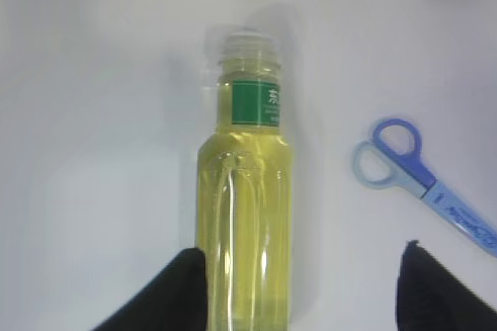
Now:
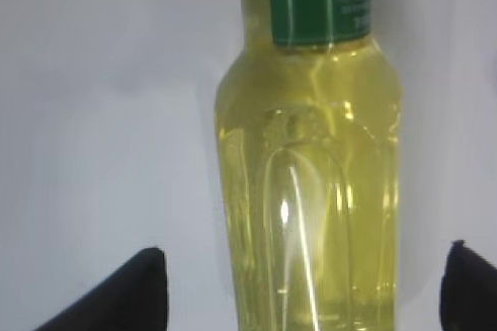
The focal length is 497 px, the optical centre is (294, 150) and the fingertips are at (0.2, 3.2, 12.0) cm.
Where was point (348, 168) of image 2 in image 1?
[266, 187]
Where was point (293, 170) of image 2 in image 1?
[237, 180]
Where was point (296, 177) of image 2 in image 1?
[238, 184]
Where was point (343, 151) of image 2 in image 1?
[264, 177]
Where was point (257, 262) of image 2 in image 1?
[214, 228]
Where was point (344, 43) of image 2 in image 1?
[265, 126]
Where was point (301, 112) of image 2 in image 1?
[243, 154]
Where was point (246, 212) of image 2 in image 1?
[210, 202]
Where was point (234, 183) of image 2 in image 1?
[205, 190]
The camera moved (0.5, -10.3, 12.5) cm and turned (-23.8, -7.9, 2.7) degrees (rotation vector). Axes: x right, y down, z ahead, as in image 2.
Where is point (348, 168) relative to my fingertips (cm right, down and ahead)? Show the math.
Match in image 1: (266, 187)
Lens distortion: small
With the camera's turn undone = (266, 187) rotated by (23.8, 7.9, -2.7) degrees = (333, -27)
Parallax in y = -27 - 168 = -195 px
Pixels from centre = -27 - 150 = -177 px
Depth = (focal length · move down - pixels from centre · move ahead) / parallax = (497 · (-10.3) - (-177) · 12.5) / (-195) = (-5119.1 - (-2212.5)) / (-195) = -2906.6 / (-195) = 14.9 cm
Right of the camera = (x - centre x) · depth / focal length = (348 - 294) · 14.9 / 497 = 1.6 cm
Down from the camera = (y - centre y) · depth / focal length = (168 - 150) · 14.9 / 497 = 0.5 cm
Offset = (right, down, depth) - fingertips = (1.6, 0.5, 14.9) - (0.2, 3.2, 12.0) = (1.4, -2.7, 2.9) cm
Between the fingers? no
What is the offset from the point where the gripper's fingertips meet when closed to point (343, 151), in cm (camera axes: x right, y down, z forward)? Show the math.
Match in image 1: (264, 177)
Lens distortion: small
With the camera's turn undone = (264, 177) rotated by (23.8, 7.9, -2.7) degrees = (330, -38)
Parallax in y = -38 - 151 = -189 px
Pixels from centre = -38 - 150 = -188 px
Depth = (focal length · move down - pixels from centre · move ahead) / parallax = (497 · (-10.3) - (-188) · 12.5) / (-189) = (-5119.1 - (-2350)) / (-189) = -2769.1 / (-189) = 14.7 cm
Right of the camera = (x - centre x) · depth / focal length = (343 - 294) · 14.7 / 497 = 1.4 cm
Down from the camera = (y - centre y) · depth / focal length = (151 - 150) · 14.7 / 497 = 0.0 cm
Offset = (right, down, depth) - fingertips = (1.4, 0.0, 14.7) - (0.2, 3.2, 12.0) = (1.2, -3.2, 2.7) cm
Between the fingers? no
